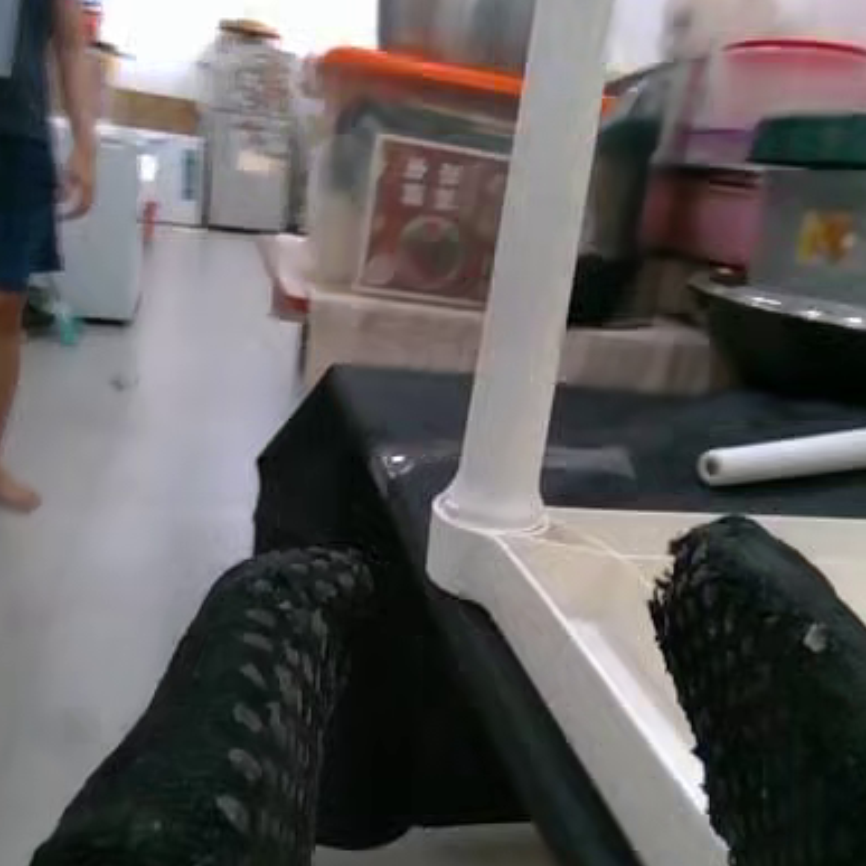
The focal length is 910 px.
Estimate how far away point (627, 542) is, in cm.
39.8
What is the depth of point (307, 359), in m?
1.13
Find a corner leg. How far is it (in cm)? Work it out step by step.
Position in the image: (529, 238)
Edges: (494, 252), (574, 264)
Span in pixels = sqrt((574 - 494)**2 + (264 - 252)**2) = 81 px
Physical span ~ 3.2 cm
Depth = focal length * physical span / span in pixels = 910 * 3.2 / 81 = 36.0 cm
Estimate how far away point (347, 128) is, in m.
1.12
